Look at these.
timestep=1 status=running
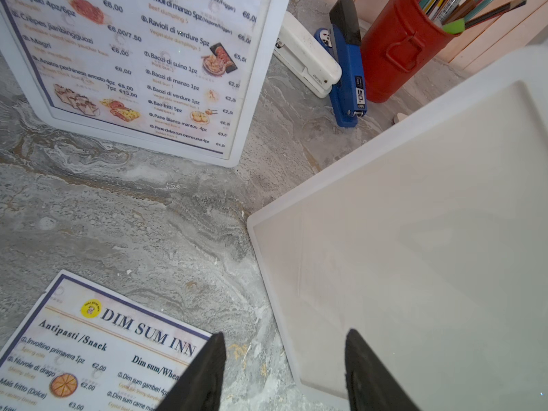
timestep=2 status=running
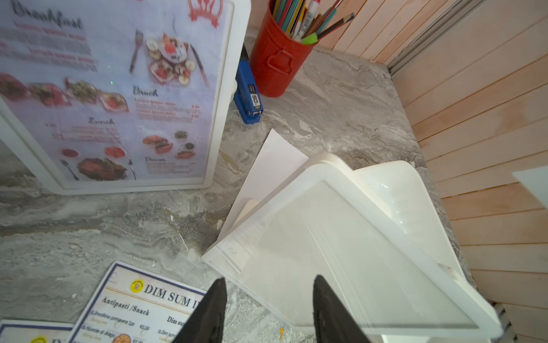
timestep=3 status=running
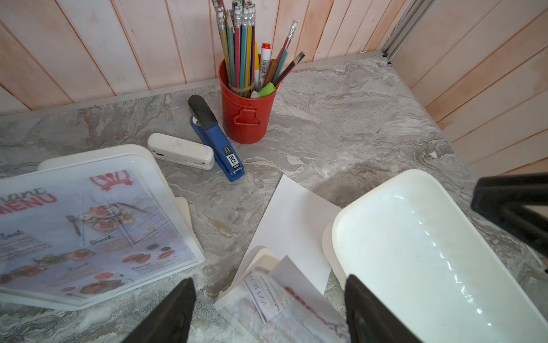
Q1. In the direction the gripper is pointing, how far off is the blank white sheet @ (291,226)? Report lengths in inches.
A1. 7.7

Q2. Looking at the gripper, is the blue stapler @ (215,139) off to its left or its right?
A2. left

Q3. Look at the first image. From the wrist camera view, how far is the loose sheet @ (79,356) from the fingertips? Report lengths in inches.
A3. 7.0

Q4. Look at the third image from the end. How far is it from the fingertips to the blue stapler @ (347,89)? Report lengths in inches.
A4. 11.8

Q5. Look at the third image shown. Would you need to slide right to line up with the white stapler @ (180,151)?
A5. No.

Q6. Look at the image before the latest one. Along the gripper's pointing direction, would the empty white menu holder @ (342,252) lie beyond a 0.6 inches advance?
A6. Yes.

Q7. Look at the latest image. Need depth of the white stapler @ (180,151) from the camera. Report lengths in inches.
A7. 12.0

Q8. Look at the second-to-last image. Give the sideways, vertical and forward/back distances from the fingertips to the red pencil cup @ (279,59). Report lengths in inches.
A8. right by 0.6; up by 4.1; forward by 11.3

